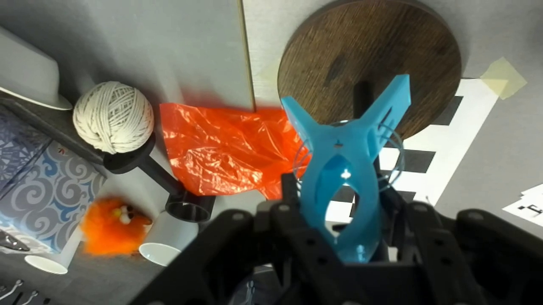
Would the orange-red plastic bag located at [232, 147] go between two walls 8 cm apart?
nope
